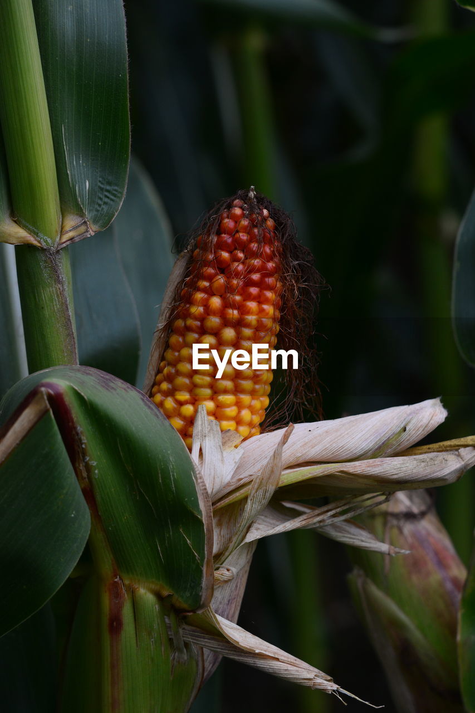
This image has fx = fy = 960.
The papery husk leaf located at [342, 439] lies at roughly 45 cm from the camera.
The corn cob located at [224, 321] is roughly 5 cm across.
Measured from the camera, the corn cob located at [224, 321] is 45 cm away.
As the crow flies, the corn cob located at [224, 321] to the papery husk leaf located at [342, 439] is 8 cm.
